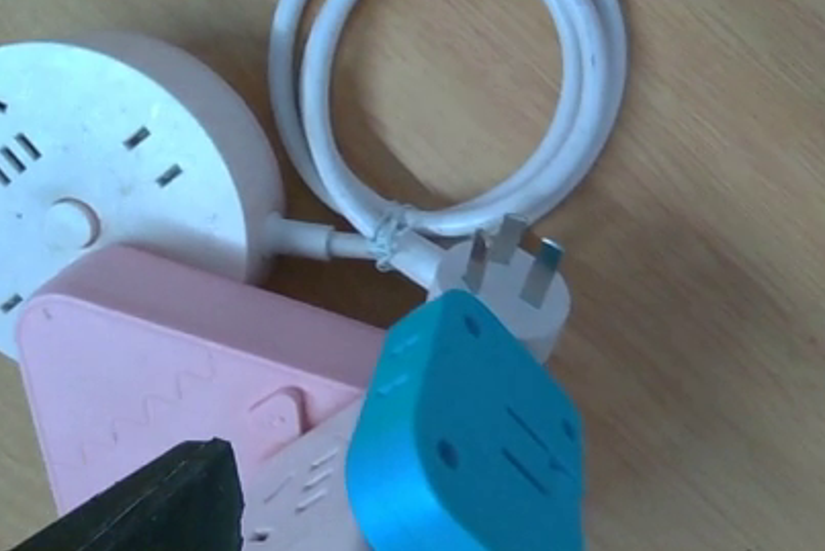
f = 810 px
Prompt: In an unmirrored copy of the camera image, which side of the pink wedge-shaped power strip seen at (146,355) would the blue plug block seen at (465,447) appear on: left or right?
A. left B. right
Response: B.

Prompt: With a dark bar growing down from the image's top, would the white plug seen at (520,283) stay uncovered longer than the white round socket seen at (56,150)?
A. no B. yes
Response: B.

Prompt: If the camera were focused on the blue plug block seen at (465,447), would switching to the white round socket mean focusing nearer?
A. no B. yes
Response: A.

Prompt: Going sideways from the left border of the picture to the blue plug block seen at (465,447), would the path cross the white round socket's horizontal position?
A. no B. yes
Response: B.

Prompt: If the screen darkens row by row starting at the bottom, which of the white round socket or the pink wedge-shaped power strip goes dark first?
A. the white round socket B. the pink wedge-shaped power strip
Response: B.

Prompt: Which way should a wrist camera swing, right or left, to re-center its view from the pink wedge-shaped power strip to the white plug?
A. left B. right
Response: B.

